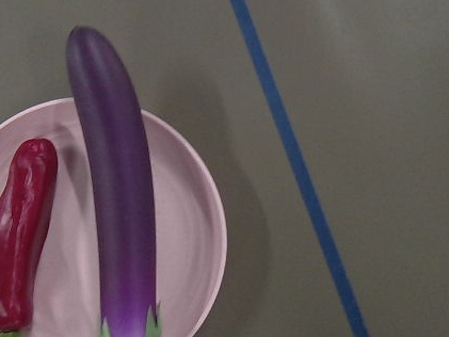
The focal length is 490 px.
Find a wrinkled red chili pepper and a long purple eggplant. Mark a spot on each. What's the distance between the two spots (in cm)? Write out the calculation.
Wrinkled red chili pepper: pixel (14, 235), depth ≈ 33.7 cm
Long purple eggplant: pixel (107, 103), depth ≈ 31.0 cm
Gap in the image plane ≈ 10.8 cm
Depth gap = 33.7 − 31.0 = 2.7 cm
Straight-line distance = √(gap in the image plane² + depth gap²) = √(10.8² + 2.7²) = 11.1 cm
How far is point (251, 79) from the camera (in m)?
0.362
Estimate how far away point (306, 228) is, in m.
0.351
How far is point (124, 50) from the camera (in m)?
0.374
